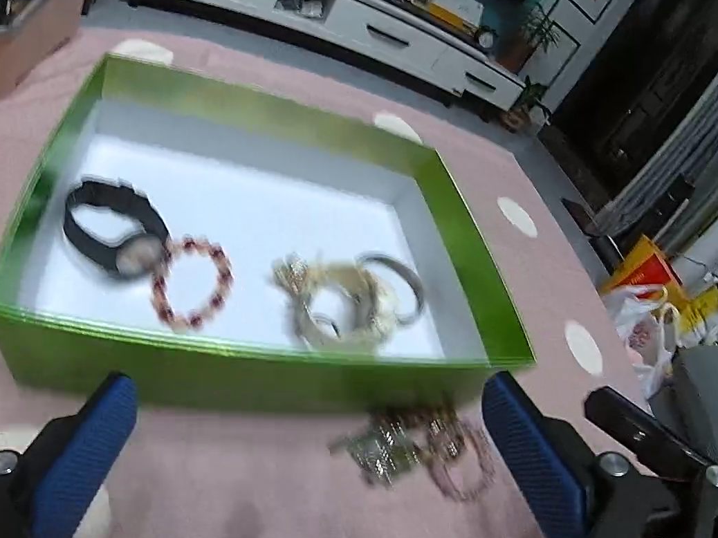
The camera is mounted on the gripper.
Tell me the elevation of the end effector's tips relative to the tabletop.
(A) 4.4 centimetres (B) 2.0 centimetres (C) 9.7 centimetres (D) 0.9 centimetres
C

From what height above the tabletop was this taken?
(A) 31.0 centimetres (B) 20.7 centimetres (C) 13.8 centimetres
B

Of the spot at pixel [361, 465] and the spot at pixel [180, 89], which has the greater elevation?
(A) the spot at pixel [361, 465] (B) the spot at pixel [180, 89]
B

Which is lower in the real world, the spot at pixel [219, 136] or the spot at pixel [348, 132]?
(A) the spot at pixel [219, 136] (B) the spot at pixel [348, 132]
A

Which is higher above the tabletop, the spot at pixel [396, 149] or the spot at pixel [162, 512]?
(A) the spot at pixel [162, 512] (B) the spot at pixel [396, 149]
B

